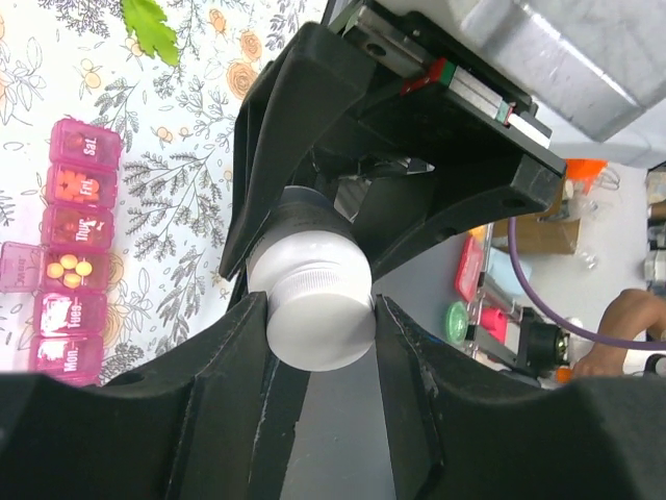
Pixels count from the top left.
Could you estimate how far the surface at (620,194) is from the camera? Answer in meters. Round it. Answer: approx. 2.07 m
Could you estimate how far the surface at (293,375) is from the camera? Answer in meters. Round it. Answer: approx. 0.44 m
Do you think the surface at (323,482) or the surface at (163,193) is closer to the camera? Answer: the surface at (163,193)
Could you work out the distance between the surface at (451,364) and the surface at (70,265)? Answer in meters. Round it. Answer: approx. 0.28 m
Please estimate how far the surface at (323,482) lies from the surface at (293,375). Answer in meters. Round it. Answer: approx. 0.14 m
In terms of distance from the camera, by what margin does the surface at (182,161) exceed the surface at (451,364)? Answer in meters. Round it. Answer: approx. 0.27 m
